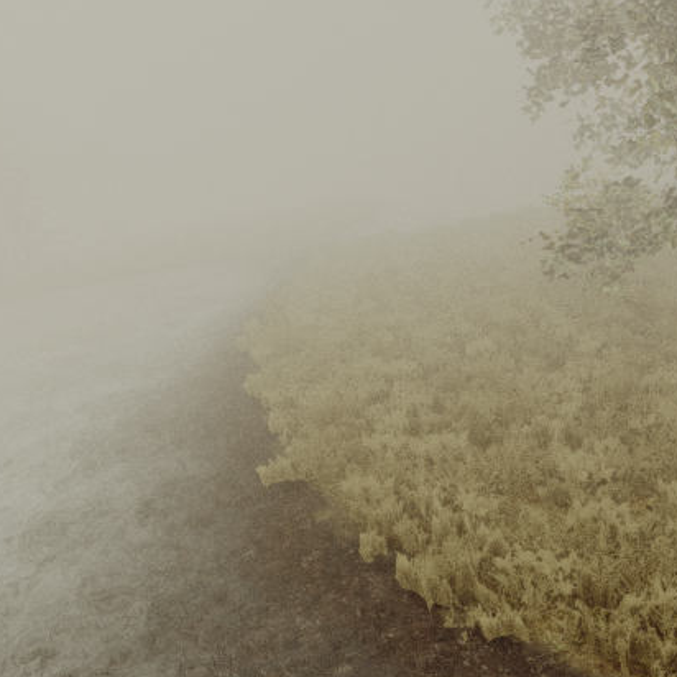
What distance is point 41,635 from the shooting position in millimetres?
4545

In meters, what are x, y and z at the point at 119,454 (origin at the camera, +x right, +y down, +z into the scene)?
(-3.67, 1.94, 8.20)

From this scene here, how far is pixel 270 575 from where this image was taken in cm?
504

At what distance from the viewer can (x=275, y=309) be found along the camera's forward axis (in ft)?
50.3

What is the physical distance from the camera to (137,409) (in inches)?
394

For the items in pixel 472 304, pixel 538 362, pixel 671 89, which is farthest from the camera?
pixel 472 304

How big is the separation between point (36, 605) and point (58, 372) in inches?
399

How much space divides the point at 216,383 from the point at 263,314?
18.4ft

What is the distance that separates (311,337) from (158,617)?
24.8ft

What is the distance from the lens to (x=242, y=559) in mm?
5326

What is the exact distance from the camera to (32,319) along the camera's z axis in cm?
2326

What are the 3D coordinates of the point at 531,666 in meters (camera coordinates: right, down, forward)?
(1.42, 2.45, 3.87)

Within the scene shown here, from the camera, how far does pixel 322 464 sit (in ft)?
21.5

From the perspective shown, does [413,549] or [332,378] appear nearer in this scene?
[413,549]

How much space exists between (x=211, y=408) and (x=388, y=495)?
4906mm

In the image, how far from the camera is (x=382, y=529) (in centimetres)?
536

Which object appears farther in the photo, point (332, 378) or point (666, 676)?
point (332, 378)

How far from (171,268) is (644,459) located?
29463 mm

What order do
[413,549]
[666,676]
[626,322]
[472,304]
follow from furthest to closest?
[472,304], [626,322], [413,549], [666,676]

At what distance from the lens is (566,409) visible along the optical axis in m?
7.20

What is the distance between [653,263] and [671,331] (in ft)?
14.2

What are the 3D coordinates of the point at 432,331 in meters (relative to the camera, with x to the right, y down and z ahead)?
(1.73, -0.07, 10.45)

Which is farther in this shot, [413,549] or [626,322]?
[626,322]
